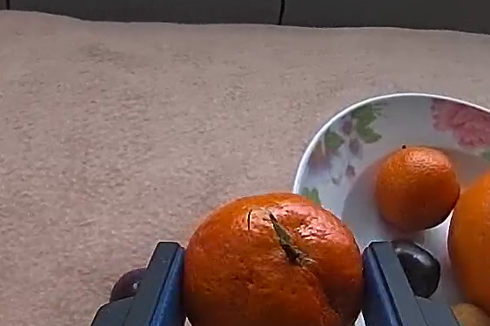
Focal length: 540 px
Input: need width of the small mandarin at column 417, row 185
[m] No need to be exact. Answer in a sentence.
Output: To fit around the small mandarin at column 417, row 185, the fingers should spread 0.04 metres.
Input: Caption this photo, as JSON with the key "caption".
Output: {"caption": "A gripper holding an orange citrus fruit beside a floral plate of fruit"}
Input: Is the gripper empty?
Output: No, it isn't
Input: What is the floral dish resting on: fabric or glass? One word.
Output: Fabric
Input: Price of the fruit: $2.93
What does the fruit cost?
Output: $2.93
